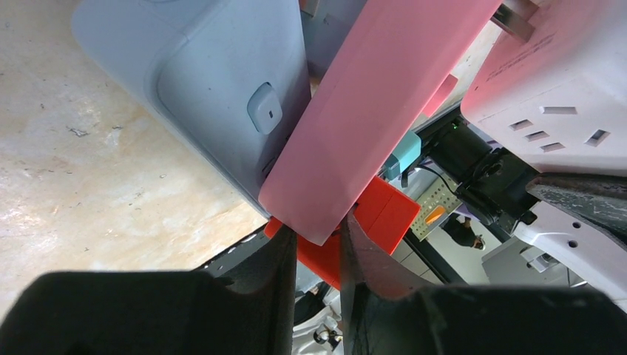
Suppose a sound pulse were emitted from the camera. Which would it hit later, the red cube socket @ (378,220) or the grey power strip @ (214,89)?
The red cube socket

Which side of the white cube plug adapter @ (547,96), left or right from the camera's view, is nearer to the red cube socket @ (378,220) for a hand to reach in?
Left

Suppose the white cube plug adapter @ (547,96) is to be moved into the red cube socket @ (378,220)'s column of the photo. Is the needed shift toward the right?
No

